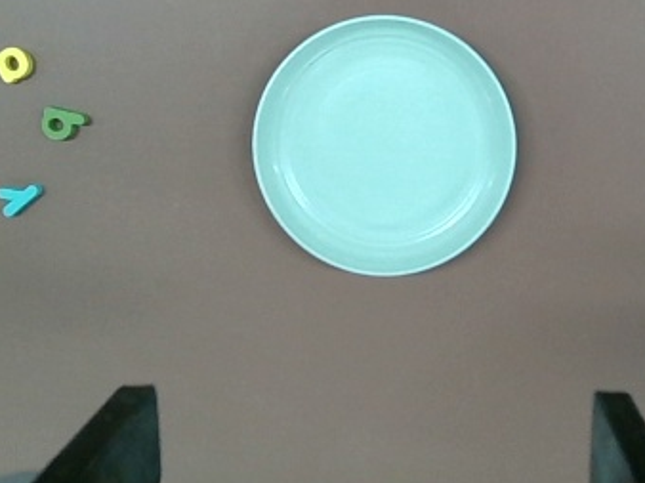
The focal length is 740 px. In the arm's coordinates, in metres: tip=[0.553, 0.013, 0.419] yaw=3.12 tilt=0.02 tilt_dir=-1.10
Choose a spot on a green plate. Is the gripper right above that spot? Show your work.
Green plate: pixel (384, 125)
Spot straight below the gripper: (417, 163)
Offset right in the image: about -0.025 m
Offset up in the image: about 0.030 m
Image right, in the arm's axes = (cos(yaw), sin(yaw)) = (cos(3.12), sin(3.12)) = (-1.000, 0.022)
Image up, in the arm's axes = (-sin(yaw), cos(yaw)) = (-0.022, -1.000)
Move = offset right * image right + offset up * image up = -0.025 * (-1.000, 0.022) + 0.030 * (-0.022, -1.000) = (0.024, -0.031) m
New position = tip + move = (0.553, 0.013) + (0.024, -0.031) = (0.577, -0.018) m
Length of the move = sqrt(0.024^2 + (-0.031)^2) = 0.039 m
Lined up (within 0.02 m)? 0.039 >= 0.02, so no
